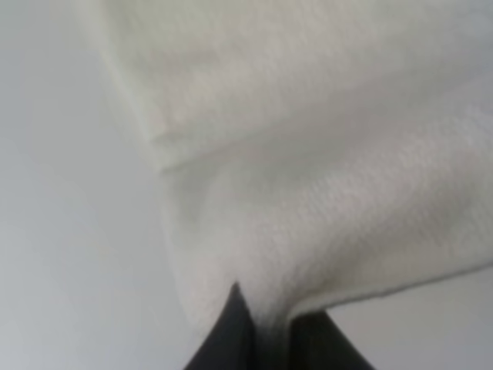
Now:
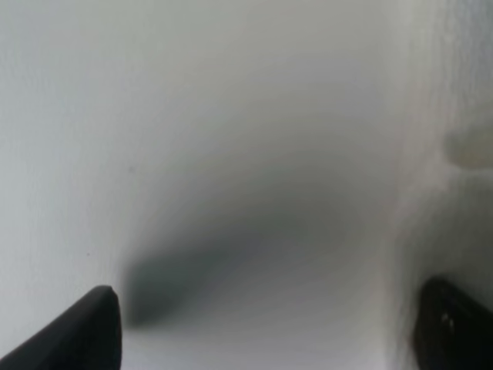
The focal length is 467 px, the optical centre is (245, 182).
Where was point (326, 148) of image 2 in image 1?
out of view
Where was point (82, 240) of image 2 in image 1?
out of view
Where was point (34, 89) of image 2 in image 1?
out of view
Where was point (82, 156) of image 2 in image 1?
out of view
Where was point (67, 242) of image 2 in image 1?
out of view
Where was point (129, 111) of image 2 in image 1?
out of view
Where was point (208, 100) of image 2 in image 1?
out of view
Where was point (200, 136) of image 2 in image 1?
out of view
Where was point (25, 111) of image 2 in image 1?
out of view
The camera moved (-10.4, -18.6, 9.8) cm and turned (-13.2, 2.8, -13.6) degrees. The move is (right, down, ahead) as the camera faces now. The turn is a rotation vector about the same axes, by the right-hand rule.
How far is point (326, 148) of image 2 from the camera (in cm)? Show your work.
Same point in image 1: out of view, so can't triangulate
Depth by eye ≈ 11.7 cm
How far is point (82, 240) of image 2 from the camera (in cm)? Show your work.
Same point in image 1: out of view, so can't triangulate
Depth by eye ≈ 12.4 cm
